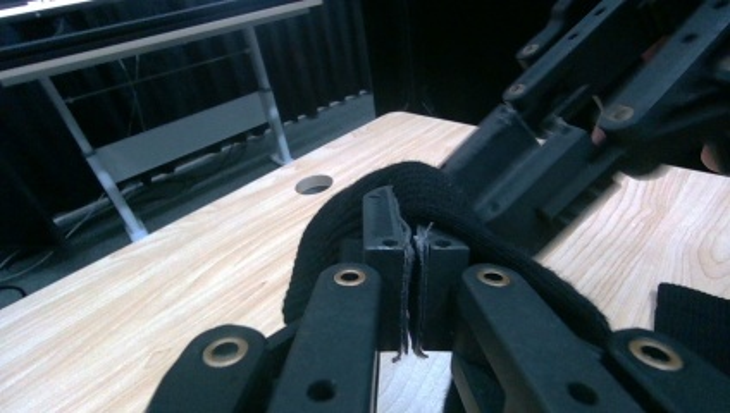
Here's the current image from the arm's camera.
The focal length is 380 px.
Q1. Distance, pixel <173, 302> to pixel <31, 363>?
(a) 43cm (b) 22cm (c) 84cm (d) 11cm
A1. d

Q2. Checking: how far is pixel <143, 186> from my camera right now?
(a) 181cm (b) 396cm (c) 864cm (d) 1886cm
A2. a

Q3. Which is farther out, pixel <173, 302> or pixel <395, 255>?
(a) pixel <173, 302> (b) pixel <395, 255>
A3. a

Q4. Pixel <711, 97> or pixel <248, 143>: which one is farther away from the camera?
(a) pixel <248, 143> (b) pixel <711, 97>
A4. a

